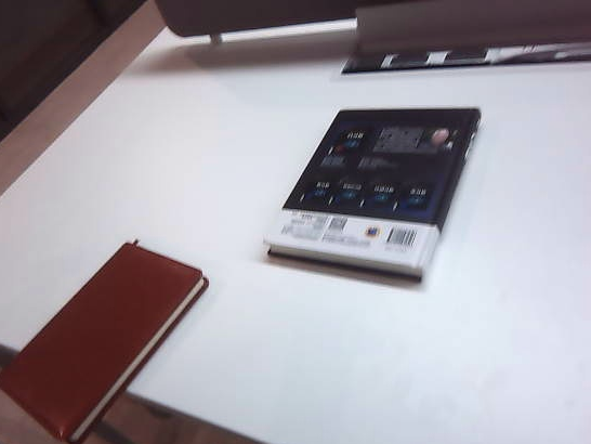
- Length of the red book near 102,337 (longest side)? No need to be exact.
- 21 centimetres
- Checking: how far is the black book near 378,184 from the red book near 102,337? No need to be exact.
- 35 centimetres
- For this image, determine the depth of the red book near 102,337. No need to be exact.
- 53 centimetres
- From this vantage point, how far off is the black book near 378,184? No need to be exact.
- 55 centimetres
